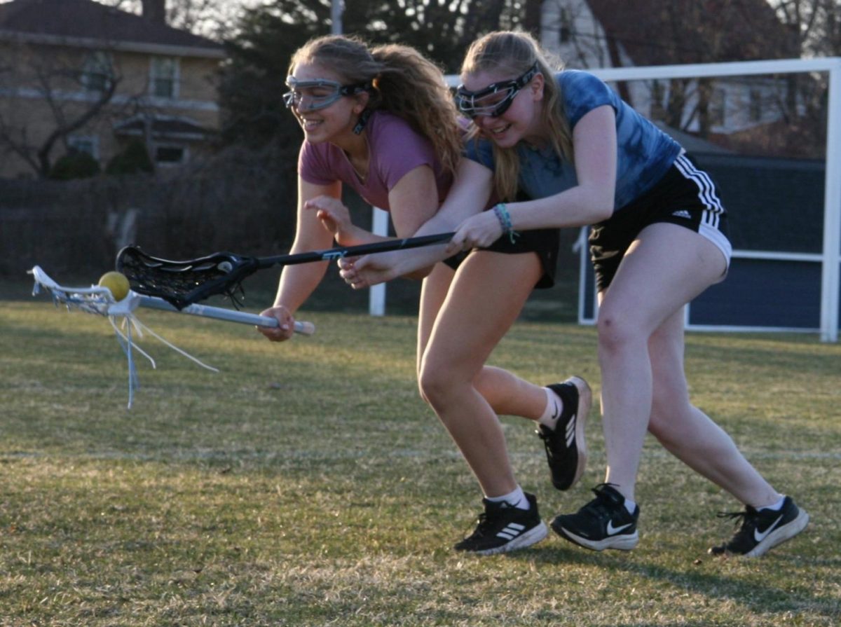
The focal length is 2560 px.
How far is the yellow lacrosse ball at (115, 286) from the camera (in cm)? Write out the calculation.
Opposite edges: (103, 274), (127, 296)
Real span ≈ 8.6 cm
Span in pixels = √((127 − 103)² + (296 − 274)²) = 33 px
Distance = focal length × real span / span in pixels = 2560 × 8.6 / 33 = 667.2 cm
